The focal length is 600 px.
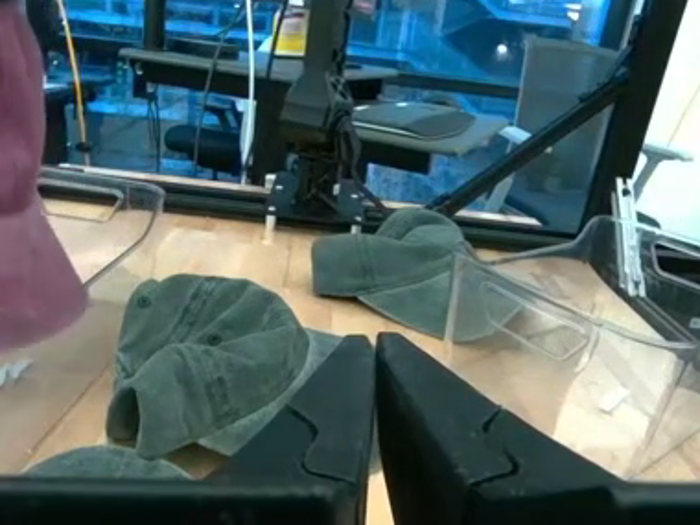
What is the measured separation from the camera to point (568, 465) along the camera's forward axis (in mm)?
62

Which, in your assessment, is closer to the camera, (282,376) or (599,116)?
(282,376)

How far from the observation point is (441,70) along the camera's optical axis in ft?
8.809

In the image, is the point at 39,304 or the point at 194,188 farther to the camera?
the point at 194,188

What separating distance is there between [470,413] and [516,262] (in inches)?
28.03

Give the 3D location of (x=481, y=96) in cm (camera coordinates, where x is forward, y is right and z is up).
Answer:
(273.0, 58.9, 74.9)

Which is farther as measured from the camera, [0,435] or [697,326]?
[697,326]

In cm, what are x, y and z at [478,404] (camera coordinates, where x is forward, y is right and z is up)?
(7.7, 1.6, -1.8)

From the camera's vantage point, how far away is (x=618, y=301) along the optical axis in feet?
2.250

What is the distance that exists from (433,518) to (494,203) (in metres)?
0.865

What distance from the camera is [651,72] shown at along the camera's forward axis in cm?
70.4

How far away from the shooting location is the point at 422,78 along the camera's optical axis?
2.703 meters

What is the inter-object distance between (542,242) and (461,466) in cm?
80.6

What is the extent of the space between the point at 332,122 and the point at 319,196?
96 mm

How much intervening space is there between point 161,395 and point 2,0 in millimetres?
220

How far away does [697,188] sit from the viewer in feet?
8.853

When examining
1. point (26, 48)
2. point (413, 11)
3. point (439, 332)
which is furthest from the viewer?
point (413, 11)

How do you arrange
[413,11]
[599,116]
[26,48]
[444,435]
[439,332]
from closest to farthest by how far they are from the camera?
[444,435] < [26,48] < [439,332] < [599,116] < [413,11]

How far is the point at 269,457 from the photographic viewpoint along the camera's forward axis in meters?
0.061

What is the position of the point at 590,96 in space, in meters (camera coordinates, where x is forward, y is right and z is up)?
(0.717, 0.281, 0.195)

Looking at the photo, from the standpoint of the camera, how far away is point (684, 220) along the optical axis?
2746 mm

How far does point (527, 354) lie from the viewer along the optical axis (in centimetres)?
40.4

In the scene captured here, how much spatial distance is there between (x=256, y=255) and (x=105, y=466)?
0.399m
